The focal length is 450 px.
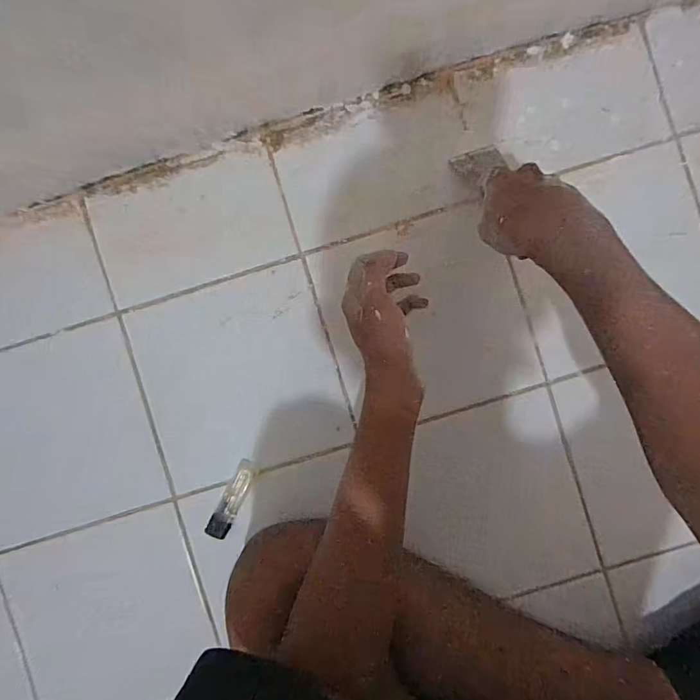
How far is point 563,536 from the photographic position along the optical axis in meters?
0.472

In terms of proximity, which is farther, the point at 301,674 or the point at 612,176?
the point at 612,176

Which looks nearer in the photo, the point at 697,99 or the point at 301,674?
the point at 301,674

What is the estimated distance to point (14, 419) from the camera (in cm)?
52.6

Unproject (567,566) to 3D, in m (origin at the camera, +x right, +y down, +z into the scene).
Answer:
(0.223, 0.223, 0.466)

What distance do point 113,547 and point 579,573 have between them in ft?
1.772

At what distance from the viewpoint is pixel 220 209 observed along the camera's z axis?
472mm

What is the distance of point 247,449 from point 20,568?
0.947ft

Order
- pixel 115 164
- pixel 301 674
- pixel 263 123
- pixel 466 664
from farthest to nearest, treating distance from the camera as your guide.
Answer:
pixel 115 164 → pixel 263 123 → pixel 466 664 → pixel 301 674

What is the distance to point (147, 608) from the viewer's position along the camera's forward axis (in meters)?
0.585

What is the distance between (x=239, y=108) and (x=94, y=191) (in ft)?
0.560

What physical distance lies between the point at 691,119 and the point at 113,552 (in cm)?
81.4

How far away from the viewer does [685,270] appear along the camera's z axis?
0.468m

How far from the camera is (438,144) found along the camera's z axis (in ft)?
1.515

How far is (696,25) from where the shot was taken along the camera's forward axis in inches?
17.97

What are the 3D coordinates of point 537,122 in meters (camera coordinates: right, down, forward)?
(0.191, -0.232, 0.461)

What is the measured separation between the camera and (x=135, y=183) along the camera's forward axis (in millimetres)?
465

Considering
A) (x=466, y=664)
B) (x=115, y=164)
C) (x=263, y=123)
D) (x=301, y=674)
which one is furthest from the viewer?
(x=115, y=164)

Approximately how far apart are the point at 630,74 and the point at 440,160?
8.44 inches

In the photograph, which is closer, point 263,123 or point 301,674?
point 301,674

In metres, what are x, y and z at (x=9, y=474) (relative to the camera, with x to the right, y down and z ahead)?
(-0.400, 0.147, 0.534)

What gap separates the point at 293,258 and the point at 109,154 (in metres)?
0.254

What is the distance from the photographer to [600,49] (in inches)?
18.19
